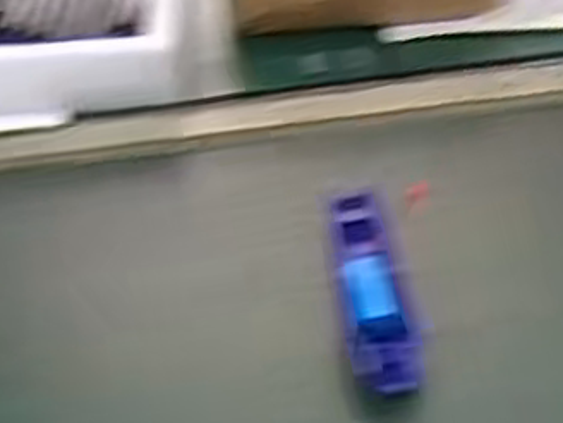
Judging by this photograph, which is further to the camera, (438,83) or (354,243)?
(438,83)

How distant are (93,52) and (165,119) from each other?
68mm

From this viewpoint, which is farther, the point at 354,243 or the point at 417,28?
the point at 417,28

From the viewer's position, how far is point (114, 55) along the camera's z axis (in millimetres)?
784

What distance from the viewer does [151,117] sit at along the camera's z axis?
31.07 inches

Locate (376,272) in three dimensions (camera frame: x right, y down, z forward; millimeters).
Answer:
(51, 33, 614)

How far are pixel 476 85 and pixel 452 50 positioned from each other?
0.06 m

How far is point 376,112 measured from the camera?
792mm

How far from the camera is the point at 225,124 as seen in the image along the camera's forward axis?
0.79m

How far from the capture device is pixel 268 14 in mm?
831

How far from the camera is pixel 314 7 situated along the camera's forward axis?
0.83 metres

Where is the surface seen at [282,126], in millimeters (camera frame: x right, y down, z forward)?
(0, -59, 790)

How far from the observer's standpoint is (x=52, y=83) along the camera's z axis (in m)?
0.77

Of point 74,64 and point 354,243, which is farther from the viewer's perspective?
point 74,64

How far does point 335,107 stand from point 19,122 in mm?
218

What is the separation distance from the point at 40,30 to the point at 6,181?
127mm

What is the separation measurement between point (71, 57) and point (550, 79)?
12.95 inches

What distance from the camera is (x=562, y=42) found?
832 mm

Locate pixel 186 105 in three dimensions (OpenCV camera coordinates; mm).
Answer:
(-67, -74, 799)

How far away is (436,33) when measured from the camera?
2.788 ft
